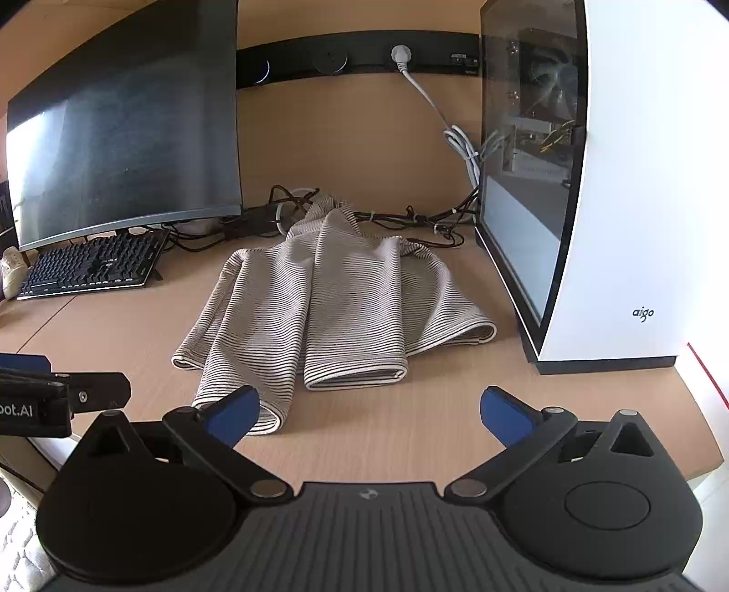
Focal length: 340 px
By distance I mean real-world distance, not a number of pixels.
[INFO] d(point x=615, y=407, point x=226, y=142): 57.2 centimetres
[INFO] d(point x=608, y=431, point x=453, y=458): 18.4 centimetres
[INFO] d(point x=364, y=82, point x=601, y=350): 55.3 centimetres
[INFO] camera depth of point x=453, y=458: 23.4 centimetres
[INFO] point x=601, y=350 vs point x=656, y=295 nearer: point x=656, y=295
